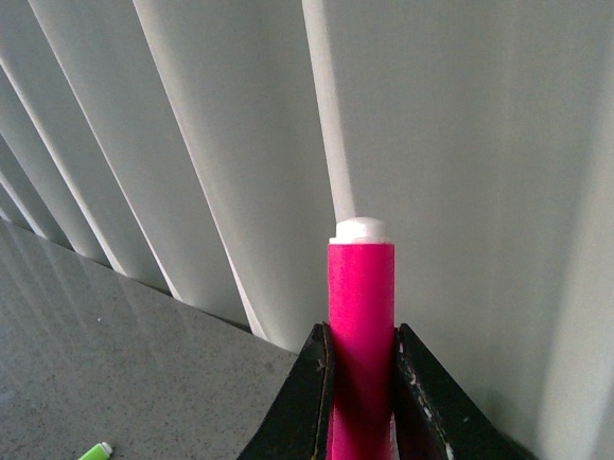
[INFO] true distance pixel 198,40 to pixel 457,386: 28.4 cm
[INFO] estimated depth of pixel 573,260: 24.1 cm
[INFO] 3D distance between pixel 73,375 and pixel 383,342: 49.4 cm
